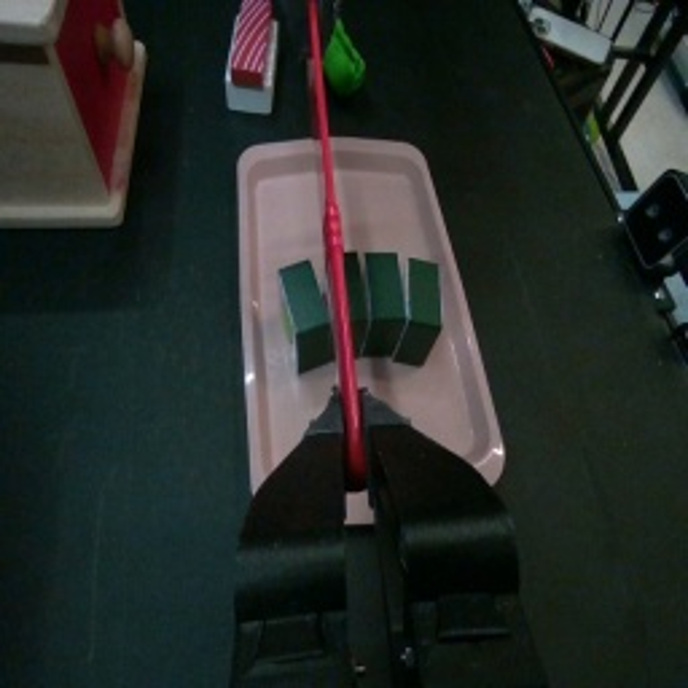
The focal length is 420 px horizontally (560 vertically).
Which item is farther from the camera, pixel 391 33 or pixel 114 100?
pixel 391 33

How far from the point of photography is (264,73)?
1.013ft

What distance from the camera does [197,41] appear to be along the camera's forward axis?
349 mm

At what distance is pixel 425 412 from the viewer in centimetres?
24.9

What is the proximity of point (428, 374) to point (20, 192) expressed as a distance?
257 millimetres

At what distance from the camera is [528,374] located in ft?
0.879

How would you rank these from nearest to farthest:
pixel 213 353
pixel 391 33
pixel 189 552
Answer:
1. pixel 189 552
2. pixel 213 353
3. pixel 391 33

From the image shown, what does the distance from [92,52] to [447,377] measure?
0.254m

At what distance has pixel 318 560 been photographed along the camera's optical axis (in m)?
0.072

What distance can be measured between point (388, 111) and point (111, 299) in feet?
0.773

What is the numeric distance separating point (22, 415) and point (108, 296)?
2.56 inches

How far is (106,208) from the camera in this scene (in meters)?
0.262

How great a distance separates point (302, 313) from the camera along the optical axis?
0.222 meters

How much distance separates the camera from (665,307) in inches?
11.96

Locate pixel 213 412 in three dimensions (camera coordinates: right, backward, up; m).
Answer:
(-0.073, -0.232, -0.027)

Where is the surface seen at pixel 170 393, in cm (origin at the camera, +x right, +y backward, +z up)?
(-9.7, -23.4, -1.9)

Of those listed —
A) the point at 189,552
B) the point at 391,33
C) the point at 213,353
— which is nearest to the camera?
the point at 189,552

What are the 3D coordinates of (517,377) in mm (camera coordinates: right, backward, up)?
(109, -266, -14)

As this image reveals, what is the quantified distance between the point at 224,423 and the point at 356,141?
18.5 cm

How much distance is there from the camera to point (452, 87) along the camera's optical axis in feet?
1.215

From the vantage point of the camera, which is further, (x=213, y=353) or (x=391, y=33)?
(x=391, y=33)

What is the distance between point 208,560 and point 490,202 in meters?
0.267

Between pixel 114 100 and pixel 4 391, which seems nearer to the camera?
pixel 4 391
